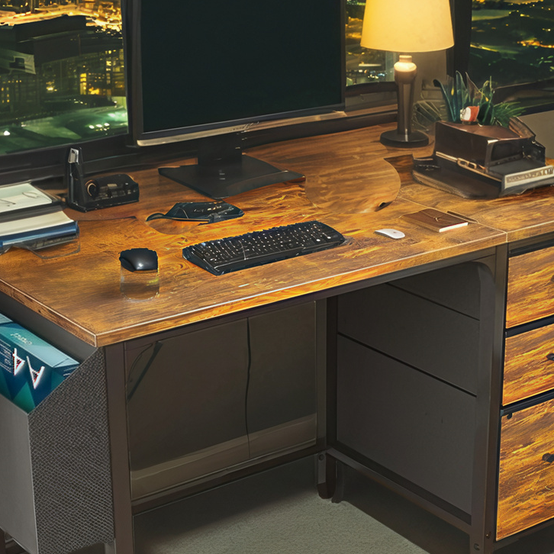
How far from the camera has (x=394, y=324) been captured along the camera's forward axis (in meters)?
2.89

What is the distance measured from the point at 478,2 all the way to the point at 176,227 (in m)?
1.51

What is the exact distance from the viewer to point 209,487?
3.11m

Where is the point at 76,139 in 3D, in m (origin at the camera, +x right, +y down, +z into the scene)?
(-0.50, -0.35, 2.97)

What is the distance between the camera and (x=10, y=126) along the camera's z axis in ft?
9.50

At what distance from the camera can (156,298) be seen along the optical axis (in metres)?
2.18

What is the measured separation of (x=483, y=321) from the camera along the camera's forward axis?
8.54 feet

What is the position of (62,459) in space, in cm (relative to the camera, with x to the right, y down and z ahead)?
(-39, 33, 214)

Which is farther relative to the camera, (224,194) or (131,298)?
(224,194)

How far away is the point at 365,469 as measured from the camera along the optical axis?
3079 mm

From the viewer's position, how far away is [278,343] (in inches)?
131

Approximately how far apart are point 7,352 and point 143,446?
1002mm

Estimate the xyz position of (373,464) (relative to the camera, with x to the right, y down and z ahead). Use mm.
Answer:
(249, 484, 3067)

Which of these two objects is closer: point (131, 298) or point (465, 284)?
point (131, 298)

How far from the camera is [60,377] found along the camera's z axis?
2.07 metres

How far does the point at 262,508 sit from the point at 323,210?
93 centimetres

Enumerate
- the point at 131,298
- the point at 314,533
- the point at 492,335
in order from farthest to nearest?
the point at 314,533, the point at 492,335, the point at 131,298

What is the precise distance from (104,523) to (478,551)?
0.99 metres

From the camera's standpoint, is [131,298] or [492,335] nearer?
[131,298]

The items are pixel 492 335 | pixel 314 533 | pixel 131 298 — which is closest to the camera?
pixel 131 298

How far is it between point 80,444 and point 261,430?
1271mm

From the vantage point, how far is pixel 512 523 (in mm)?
2785

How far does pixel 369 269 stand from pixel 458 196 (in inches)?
21.5
